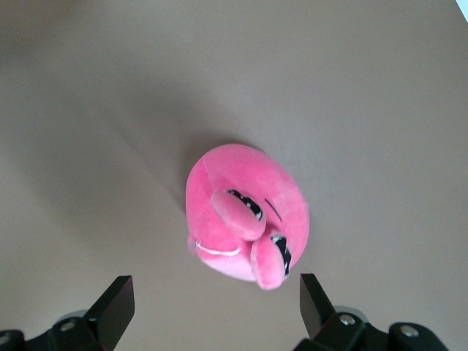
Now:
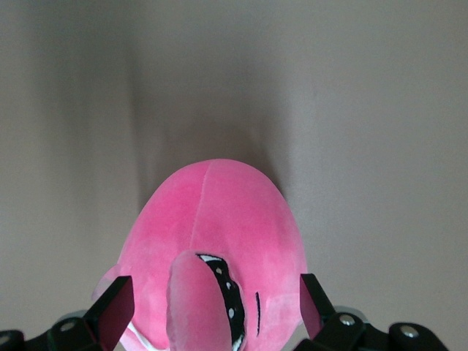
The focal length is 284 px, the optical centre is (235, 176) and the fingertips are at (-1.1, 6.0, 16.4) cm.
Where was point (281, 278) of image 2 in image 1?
[274, 185]
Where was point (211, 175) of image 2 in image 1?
[208, 160]
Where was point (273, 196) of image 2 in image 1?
[245, 150]
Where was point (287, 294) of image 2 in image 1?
[284, 192]
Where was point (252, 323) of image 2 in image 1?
[272, 215]
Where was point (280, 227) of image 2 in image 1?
[256, 161]
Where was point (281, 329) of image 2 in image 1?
[295, 212]
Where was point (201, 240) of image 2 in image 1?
[220, 189]
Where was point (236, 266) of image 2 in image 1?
[244, 191]
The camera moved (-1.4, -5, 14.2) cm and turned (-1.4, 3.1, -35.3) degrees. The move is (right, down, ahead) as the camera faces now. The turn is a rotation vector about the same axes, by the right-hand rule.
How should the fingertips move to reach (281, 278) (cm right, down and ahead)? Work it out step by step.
Same point in image 1: (274, 185)
Lens distortion: small
With the camera's turn undone = (274, 185) rotated by (1.4, -3.1, 35.3) degrees = (249, 195)
Disparity in y = 195 - 278 = -83 px
Pixels from centre = 195 - 176 = 19 px
Depth = (focal length * move down - pixels from centre * move ahead) / disparity = (284 * (-5) - 19 * 14.2) / (-83) = (-1420 - 269.8) / (-83) = -1689.8 / (-83) = 20.4 cm
Right of the camera = (x - centre x) * depth / focal length = (281 - 235) * 20.4 / 284 = 3.3 cm
Down from the camera = (y - centre y) * depth / focal length = (278 - 176) * 20.4 / 284 = 7.3 cm
From the fingertips = (right, down, depth) - fingertips = (3.3, 7.3, 20.4) - (-1.1, 6.0, 16.4) = (4.4, 1.3, 4.0) cm
If I closed now, would that point be between the fingertips? no
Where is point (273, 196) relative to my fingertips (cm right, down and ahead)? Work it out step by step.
Same point in image 1: (245, 150)
Lens distortion: small
With the camera's turn undone = (245, 150) rotated by (1.4, -3.1, 35.3) degrees = (246, 149)
Disparity in y = 149 - 196 = -47 px
Pixels from centre = 149 - 176 = -27 px
Depth = (focal length * move down - pixels from centre * move ahead) / disparity = (284 * (-5) - (-27) * 14.2) / (-47) = (-1420 - (-383.4)) / (-47) = -1036.6 / (-47) = 22.1 cm
Right of the camera = (x - centre x) * depth / focal length = (273 - 235) * 22.1 / 284 = 3.0 cm
Down from the camera = (y - centre y) * depth / focal length = (196 - 176) * 22.1 / 284 = 1.6 cm
From the fingertips = (right, down, depth) - fingertips = (3.0, 1.6, 22.1) - (-1.1, 6.0, 16.4) = (4.1, -4.4, 5.7) cm
If I closed now, would that point be between the fingertips? no
